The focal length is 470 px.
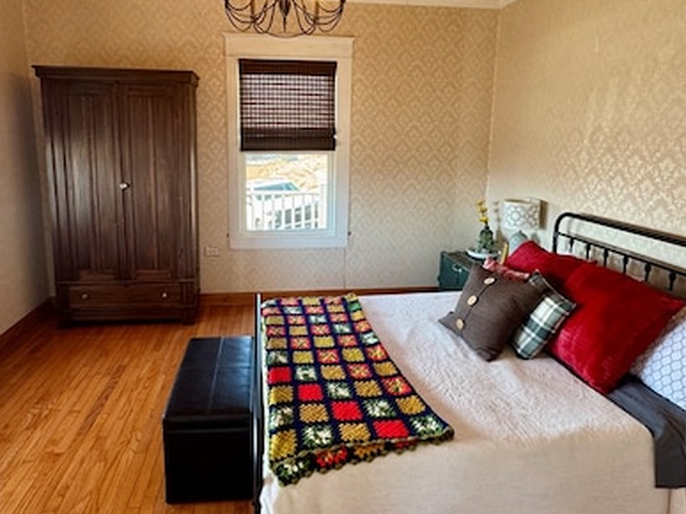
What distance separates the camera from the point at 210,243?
4126 millimetres

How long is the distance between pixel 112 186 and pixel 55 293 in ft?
3.22

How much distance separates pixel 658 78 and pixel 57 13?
4153 mm

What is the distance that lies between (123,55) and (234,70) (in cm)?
91

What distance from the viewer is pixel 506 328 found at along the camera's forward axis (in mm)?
2347

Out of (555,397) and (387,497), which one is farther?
(555,397)

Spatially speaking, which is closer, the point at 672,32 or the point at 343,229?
the point at 672,32

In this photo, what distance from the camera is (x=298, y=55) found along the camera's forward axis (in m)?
3.83

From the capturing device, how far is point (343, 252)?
173 inches

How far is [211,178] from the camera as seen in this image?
13.0 feet

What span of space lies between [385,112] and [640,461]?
3.11 m

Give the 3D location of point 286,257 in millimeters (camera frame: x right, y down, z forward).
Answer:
(-543, -14, 4312)

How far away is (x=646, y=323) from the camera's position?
212 cm

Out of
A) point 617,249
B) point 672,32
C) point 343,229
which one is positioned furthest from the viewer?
point 343,229

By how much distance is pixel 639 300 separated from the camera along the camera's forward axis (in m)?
2.19

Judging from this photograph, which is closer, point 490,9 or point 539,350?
point 539,350

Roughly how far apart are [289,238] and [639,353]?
2.81m

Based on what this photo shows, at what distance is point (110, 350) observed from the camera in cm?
332

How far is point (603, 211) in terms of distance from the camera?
3000 mm

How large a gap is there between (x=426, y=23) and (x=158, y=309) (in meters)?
3.32

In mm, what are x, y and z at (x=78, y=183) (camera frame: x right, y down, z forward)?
(-1980, -558, 3299)

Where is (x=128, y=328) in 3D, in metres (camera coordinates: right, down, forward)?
(-1.72, 0.55, 3.66)

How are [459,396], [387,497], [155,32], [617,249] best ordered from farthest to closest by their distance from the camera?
1. [155,32]
2. [617,249]
3. [459,396]
4. [387,497]
